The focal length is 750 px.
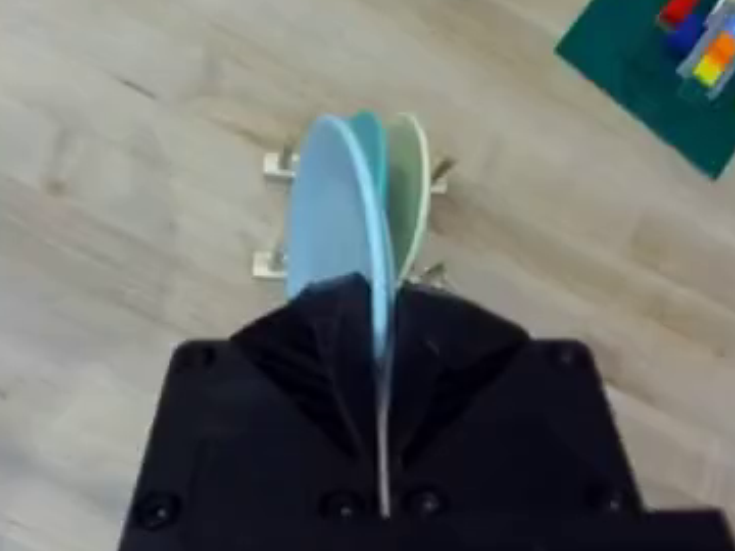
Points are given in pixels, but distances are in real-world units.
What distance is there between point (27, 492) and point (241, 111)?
27.5 centimetres

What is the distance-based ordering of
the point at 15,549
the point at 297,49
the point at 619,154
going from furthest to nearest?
the point at 619,154, the point at 297,49, the point at 15,549

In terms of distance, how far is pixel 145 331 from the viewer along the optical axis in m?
0.48

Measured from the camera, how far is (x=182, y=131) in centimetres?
50.0

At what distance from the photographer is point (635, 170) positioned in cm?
56.0

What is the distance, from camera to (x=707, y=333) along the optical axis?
0.55 metres

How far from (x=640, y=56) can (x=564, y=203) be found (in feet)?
0.45

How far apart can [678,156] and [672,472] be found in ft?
0.77

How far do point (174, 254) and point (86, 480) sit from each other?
14.8 centimetres

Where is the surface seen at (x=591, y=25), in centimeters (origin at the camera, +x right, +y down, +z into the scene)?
(17.3, -19.4, 56.8)

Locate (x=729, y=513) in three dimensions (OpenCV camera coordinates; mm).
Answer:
(257, 169, 535)

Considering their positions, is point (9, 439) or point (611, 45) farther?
point (611, 45)

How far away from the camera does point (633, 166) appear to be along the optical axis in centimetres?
56.0

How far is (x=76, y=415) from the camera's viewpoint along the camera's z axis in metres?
0.46

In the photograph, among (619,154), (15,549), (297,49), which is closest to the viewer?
(15,549)

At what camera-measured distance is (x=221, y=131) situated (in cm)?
50.5

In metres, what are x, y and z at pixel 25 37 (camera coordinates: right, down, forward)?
(-0.227, -0.158, 0.490)

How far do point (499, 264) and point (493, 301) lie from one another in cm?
2.7

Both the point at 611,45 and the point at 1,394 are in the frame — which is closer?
the point at 1,394

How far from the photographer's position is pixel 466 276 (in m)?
0.52

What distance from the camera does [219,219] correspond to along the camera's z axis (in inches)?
19.56

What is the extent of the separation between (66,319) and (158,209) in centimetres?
9.0

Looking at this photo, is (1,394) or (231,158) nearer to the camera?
(1,394)
